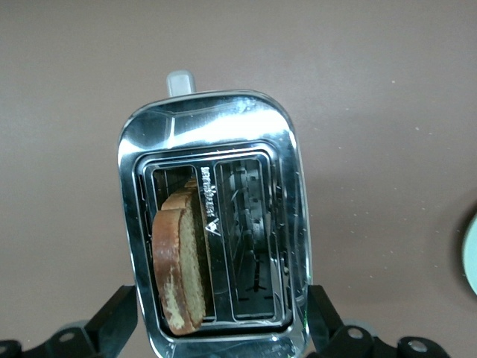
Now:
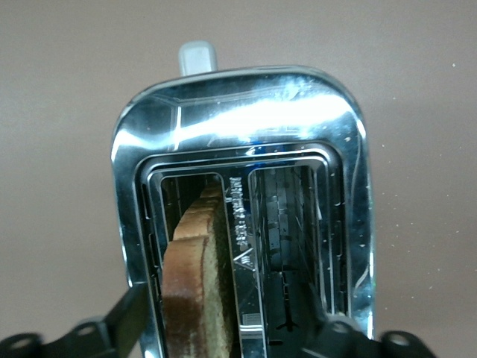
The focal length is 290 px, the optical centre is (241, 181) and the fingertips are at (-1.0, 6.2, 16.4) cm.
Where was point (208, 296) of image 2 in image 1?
[184, 248]
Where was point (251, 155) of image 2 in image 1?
[216, 152]
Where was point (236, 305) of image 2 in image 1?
[208, 263]
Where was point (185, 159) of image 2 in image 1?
[170, 155]
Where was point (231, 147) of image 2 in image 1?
[201, 146]
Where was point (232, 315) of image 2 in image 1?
[206, 275]
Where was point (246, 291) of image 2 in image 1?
[215, 251]
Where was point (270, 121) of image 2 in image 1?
[227, 128]
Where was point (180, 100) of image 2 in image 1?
[166, 114]
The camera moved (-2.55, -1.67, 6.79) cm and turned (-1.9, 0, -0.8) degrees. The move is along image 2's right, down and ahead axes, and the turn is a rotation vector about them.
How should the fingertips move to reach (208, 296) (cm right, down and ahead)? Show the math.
Match in image 1: (184, 248)
Lens distortion: small
Corrected for the turn = (184, 248) rotated by (1.9, 0, 0.8) degrees = (184, 237)
Disparity in y = 237 - 296 = -59 px
Pixels from centre = 237 - 181 = 56 px
Depth = (focal length * move down - pixels from centre * move ahead) / disparity = (290 * (-1.67) - 56 * 6.79) / (-59) = (-484.3 - 380.24) / (-59) = -864.54 / (-59) = 14.7 cm
Right of the camera = (x - centre x) * depth / focal length = (208 - 241) * 14.7 / 290 = -1.7 cm
Down from the camera = (y - centre y) * depth / focal length = (296 - 181) * 14.7 / 290 = 5.8 cm
From the fingertips = (right, down, depth) - fingertips = (-1.7, 5.8, 14.7) - (-1.0, 6.2, 16.4) = (-0.7, -0.4, -1.7) cm
Between the fingers? yes
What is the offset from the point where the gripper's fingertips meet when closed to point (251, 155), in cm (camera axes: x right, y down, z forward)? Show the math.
Match in image 1: (216, 152)
Lens distortion: small
Corrected for the turn = (216, 152) rotated by (1.9, 0, 0.8) degrees = (216, 142)
Disparity in x = 216 - 251 = -35 px
Pixels from centre = 216 - 241 = -25 px
Depth = (focal length * move right - pixels from centre * move ahead) / disparity = (290 * (-2.55) - (-25) * 6.79) / (-35) = (-739.5 - (-169.75)) / (-35) = -569.75 / (-35) = 16.3 cm
Right of the camera = (x - centre x) * depth / focal length = (251 - 241) * 16.3 / 290 = 0.6 cm
Down from the camera = (y - centre y) * depth / focal length = (155 - 181) * 16.3 / 290 = -1.5 cm
From the fingertips = (right, down, depth) - fingertips = (0.6, -1.5, 16.3) - (-1.0, 6.2, 16.4) = (1.6, -7.7, -0.1) cm
Between the fingers? no
